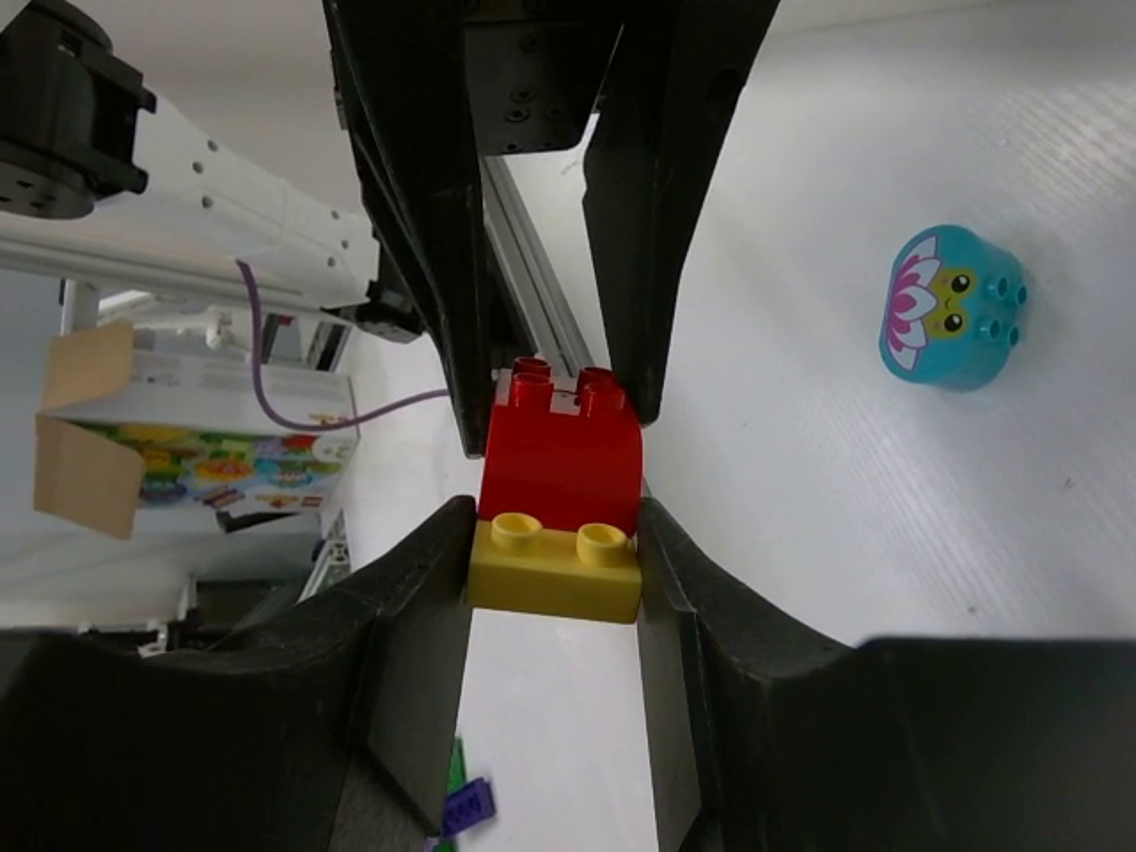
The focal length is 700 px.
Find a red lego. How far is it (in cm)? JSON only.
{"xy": [565, 442], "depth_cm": 14.2}
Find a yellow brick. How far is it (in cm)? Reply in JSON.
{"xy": [526, 567], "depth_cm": 12.2}
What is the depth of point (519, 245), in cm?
61.7
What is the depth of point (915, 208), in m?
0.316
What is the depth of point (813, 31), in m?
0.373
